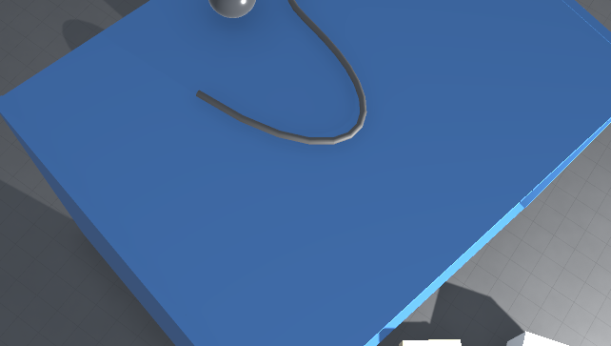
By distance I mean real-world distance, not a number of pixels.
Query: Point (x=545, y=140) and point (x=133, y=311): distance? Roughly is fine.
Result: 49 cm
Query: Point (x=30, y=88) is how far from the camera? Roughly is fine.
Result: 57 cm
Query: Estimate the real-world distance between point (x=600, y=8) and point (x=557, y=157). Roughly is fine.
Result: 55 cm
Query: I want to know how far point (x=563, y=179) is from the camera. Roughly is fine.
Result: 93 cm
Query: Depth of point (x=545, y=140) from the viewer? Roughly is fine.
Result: 59 cm
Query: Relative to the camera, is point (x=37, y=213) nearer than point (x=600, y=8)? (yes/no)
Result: Yes
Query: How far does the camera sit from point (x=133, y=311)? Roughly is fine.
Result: 83 cm
